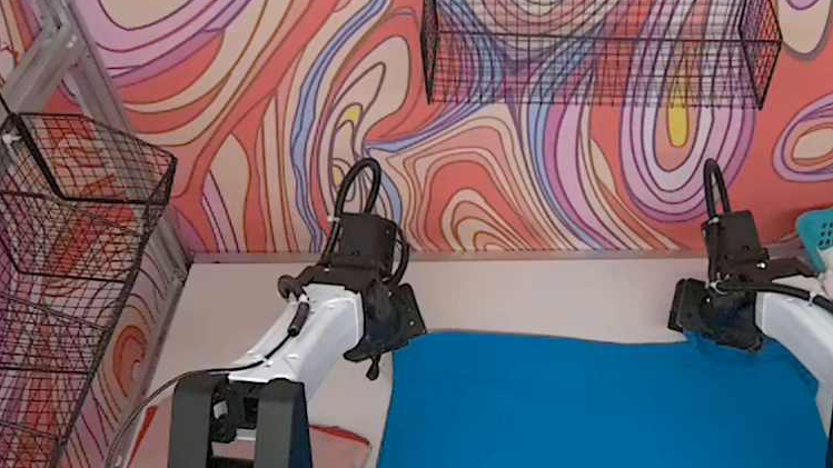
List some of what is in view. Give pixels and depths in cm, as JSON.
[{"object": "aluminium corner frame post", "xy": [107, 83], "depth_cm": 103.0}]
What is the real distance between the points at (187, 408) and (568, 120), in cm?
69.5
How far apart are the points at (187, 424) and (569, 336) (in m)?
0.64
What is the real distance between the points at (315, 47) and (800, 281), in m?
0.66
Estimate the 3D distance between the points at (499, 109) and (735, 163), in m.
0.35
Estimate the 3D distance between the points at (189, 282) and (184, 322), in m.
0.07
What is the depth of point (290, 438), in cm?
58.5
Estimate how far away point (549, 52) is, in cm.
104.2
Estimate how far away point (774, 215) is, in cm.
119.9
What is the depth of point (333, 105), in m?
1.09
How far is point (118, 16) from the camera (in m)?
0.98
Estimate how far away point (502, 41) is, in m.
1.03
